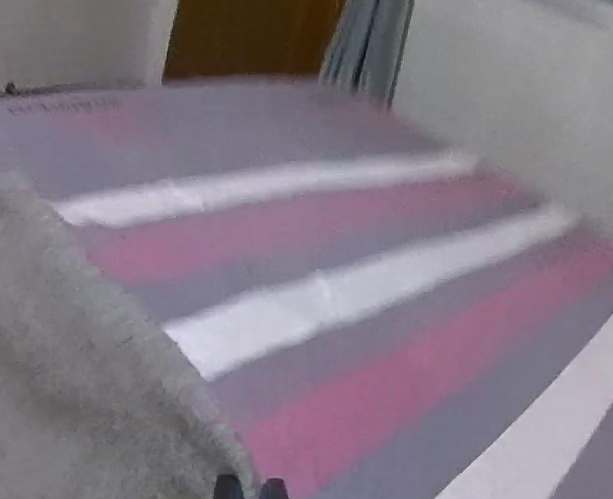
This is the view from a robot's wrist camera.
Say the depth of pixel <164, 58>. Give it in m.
2.31 metres.
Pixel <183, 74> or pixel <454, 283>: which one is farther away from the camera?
The farther one is pixel <183, 74>.
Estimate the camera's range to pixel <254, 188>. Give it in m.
0.66 metres or so.
